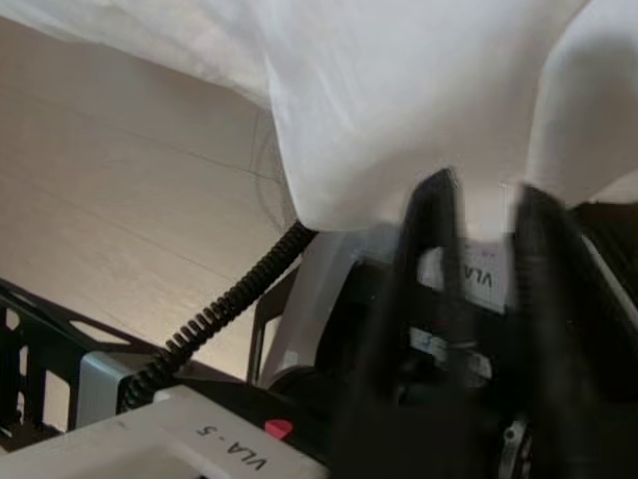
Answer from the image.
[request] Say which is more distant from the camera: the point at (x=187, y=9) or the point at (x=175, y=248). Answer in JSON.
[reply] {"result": "point at (x=175, y=248)"}
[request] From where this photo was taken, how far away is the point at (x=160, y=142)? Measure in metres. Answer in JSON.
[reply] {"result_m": 1.29}
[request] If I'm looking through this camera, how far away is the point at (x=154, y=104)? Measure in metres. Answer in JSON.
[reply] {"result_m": 1.29}
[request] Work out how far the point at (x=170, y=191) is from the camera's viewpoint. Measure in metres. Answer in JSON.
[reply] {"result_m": 1.30}
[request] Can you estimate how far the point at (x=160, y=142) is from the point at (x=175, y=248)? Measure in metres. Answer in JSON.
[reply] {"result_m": 0.20}
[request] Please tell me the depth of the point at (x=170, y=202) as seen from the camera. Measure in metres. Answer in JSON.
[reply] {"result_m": 1.30}
